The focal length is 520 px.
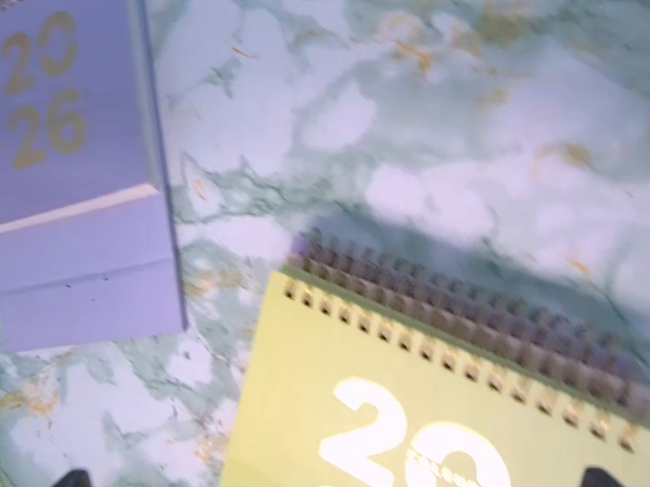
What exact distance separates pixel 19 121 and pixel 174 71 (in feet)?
0.397

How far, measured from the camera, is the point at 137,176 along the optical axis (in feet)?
0.912

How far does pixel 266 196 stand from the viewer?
26.0 cm

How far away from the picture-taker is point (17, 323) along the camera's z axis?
1.095 feet

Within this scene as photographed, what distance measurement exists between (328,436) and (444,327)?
0.197 feet

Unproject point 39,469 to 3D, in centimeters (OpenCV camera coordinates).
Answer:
(-18.2, 13.3, 33.4)

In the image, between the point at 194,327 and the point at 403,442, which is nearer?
the point at 403,442

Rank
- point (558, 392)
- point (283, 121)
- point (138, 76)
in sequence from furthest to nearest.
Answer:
point (138, 76) → point (283, 121) → point (558, 392)

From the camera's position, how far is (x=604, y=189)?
0.201m

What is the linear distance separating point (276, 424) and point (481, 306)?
0.095m

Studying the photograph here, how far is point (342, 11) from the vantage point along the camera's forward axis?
23.9 centimetres

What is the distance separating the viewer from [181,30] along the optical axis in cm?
27.7

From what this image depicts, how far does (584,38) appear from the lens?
20.0 cm

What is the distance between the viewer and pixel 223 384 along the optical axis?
0.899ft

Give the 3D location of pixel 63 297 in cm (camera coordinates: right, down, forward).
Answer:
(-16.0, 3.0, 31.6)

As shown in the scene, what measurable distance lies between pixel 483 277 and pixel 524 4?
0.107m

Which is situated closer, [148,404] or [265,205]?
[265,205]

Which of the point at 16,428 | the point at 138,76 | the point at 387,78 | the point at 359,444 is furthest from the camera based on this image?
the point at 16,428

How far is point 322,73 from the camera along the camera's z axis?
0.801 feet

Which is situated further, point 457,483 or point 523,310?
point 523,310

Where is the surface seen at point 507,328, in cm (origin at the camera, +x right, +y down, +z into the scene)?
(7.1, 3.0, 20.5)

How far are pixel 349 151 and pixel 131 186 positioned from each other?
0.412 ft

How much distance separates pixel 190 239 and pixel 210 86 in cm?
7.8
